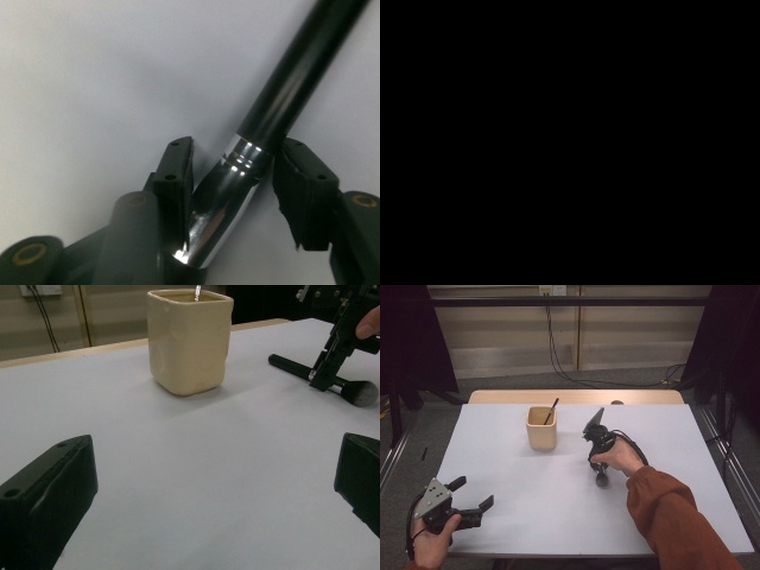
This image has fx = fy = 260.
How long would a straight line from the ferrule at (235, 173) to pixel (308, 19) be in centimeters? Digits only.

5.5

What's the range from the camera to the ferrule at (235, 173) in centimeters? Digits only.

8.0

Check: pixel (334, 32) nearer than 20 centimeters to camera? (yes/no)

Yes

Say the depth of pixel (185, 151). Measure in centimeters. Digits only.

8.2

